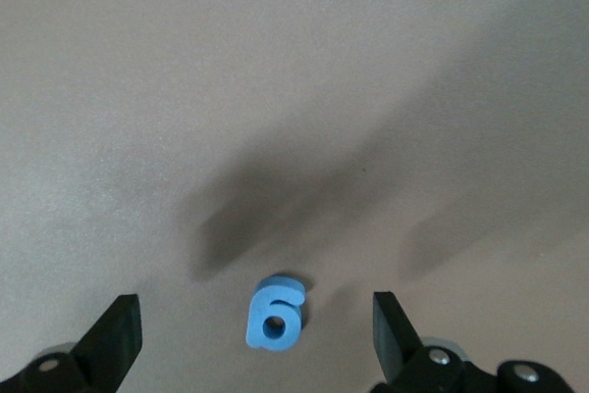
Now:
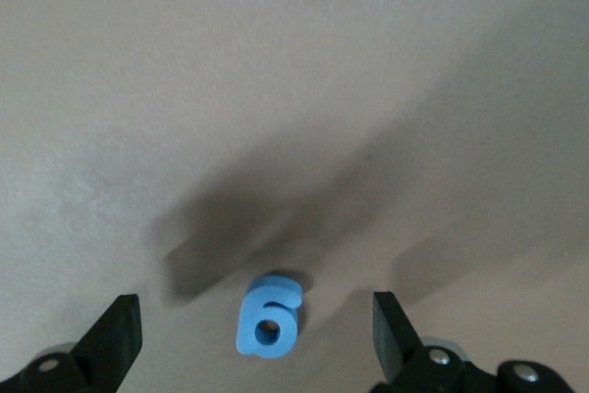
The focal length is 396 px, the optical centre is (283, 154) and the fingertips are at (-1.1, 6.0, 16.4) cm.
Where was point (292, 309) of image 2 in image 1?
[296, 306]
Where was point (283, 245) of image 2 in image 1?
[290, 243]
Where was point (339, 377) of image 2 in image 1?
[341, 368]
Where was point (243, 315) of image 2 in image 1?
[252, 312]
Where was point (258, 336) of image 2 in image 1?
[265, 331]
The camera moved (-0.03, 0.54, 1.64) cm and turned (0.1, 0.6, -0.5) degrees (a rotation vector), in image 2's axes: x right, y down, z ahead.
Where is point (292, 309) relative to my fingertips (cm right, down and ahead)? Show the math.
In image 1: (296, 306)
Lens distortion: small
Corrected for the turn = (296, 306) rotated by (-0.1, -0.6, 0.5) degrees = (291, 307)
Parallax in y = 307 - 309 = -2 px, too small to triangulate
Estimated depth ~ 15.6 cm
Right of the camera = (x - centre x) * depth / focal length = (292 - 283) * 15.6 / 396 = 0.4 cm
Down from the camera = (y - centre y) * depth / focal length = (309 - 154) * 15.6 / 396 = 6.1 cm
Offset = (right, down, depth) - fingertips = (0.4, 6.1, 15.6) - (-1.1, 6.0, 16.4) = (1.5, 0.1, -0.8) cm
Would closing now pinch that exact spot? yes
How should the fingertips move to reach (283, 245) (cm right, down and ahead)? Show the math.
In image 1: (290, 243)
Lens distortion: small
Corrected for the turn = (290, 243) rotated by (-0.1, -0.6, 0.5) degrees = (285, 244)
Parallax in x = 285 - 283 = 2 px, too small to triangulate
Estimated depth ~ 15.6 cm
Right of the camera = (x - centre x) * depth / focal length = (283 - 283) * 15.6 / 396 = 0.0 cm
Down from the camera = (y - centre y) * depth / focal length = (245 - 154) * 15.6 / 396 = 3.6 cm
Offset = (right, down, depth) - fingertips = (0.0, 3.6, 15.6) - (-1.1, 6.0, 16.4) = (1.1, -2.4, -0.8) cm
Would closing now pinch that exact spot? no
